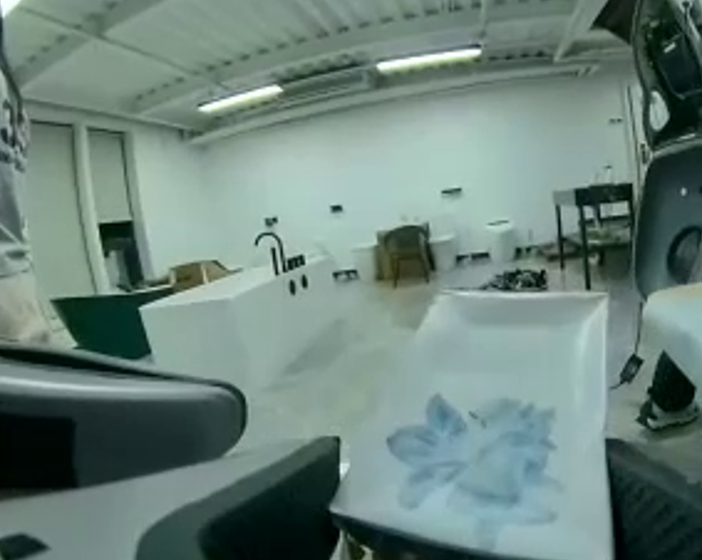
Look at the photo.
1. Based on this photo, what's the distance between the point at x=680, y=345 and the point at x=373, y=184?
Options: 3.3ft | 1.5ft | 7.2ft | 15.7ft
15.7ft
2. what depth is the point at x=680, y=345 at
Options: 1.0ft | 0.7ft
0.7ft
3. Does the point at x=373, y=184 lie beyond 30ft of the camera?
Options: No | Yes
No
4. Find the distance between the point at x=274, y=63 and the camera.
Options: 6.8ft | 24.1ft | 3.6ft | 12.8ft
12.8ft
